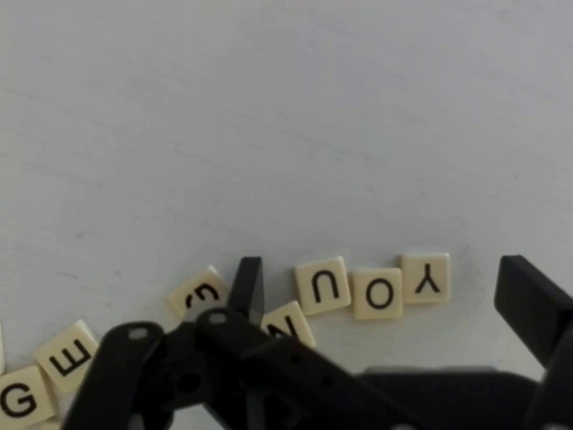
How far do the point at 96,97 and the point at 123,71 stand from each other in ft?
0.041

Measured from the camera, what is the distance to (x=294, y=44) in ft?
0.524

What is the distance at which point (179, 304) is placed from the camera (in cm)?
15.6

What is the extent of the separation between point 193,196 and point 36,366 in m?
0.077

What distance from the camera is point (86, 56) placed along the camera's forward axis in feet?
0.500

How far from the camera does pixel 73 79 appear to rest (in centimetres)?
15.2

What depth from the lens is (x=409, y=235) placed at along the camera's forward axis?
16.5 centimetres

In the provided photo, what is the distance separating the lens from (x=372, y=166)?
0.536 feet

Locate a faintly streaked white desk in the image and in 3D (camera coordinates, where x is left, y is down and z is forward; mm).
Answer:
(333, 131), at (-18, -31, 162)

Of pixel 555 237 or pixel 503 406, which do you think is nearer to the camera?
pixel 503 406

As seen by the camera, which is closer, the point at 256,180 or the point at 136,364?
the point at 136,364

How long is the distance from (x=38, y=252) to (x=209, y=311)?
7.4 cm

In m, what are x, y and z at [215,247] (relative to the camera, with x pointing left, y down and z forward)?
(0.025, 0.012, 0.157)

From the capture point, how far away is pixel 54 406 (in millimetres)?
150

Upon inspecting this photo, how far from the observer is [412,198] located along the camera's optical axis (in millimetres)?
165

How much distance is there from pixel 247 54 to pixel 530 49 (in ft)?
0.363

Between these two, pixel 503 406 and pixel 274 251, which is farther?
pixel 274 251

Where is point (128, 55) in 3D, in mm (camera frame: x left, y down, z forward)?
(55, -55, 154)
